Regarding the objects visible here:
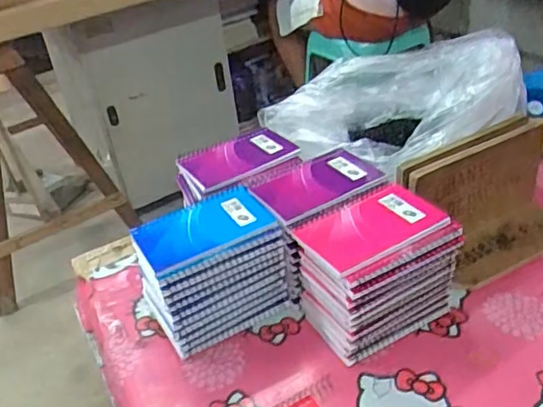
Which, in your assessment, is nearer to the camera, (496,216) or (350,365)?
(350,365)

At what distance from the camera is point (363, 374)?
56.1cm

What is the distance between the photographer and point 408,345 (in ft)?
1.91

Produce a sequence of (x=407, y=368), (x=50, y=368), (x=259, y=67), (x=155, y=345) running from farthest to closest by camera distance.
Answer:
(x=259, y=67) → (x=50, y=368) → (x=155, y=345) → (x=407, y=368)

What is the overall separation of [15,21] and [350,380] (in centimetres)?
125.1

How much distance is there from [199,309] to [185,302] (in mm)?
20

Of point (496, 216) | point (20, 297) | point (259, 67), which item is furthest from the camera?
point (259, 67)

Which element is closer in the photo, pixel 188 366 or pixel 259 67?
pixel 188 366

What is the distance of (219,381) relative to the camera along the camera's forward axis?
22.64 inches

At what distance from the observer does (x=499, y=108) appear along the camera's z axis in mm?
663

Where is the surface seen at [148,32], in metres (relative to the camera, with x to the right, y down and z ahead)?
(-0.357, -0.497, 1.692)

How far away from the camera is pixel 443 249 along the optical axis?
0.55 meters

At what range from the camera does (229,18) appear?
1.90 meters

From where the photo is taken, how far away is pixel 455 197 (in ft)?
2.12

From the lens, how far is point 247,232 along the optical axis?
582 mm

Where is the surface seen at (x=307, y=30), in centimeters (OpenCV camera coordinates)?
(10.7, -51.2, 171.8)

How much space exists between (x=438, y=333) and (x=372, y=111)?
29.0cm

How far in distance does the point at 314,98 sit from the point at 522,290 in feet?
1.09

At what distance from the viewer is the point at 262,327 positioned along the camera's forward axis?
625 millimetres

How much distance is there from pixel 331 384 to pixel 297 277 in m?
0.12

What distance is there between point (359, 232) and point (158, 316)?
0.21m

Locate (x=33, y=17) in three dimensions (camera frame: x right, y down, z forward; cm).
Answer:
(-57.5, -45.1, 140.9)
